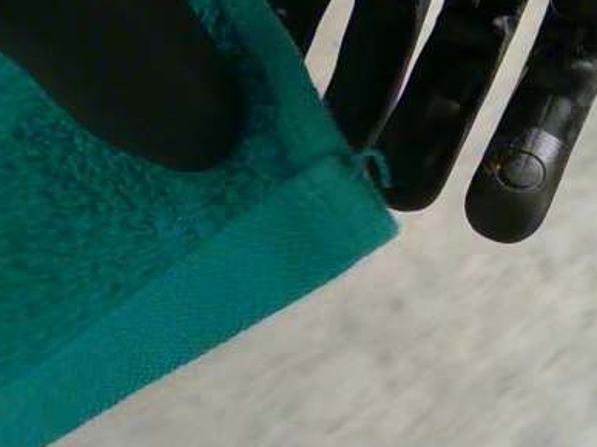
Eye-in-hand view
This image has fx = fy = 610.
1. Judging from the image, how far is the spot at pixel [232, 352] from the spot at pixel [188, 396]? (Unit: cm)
5.3 centimeters or so.
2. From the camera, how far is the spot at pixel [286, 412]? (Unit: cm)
The depth is 53.8 centimeters.
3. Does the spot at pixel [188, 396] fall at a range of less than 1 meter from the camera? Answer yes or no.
yes
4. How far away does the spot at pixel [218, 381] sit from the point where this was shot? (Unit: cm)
Roughly 53.7 centimeters from the viewpoint.
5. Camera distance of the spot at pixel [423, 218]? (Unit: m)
0.584 meters or so.
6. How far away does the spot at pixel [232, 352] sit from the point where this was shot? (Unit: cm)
About 53.9 centimeters from the camera.
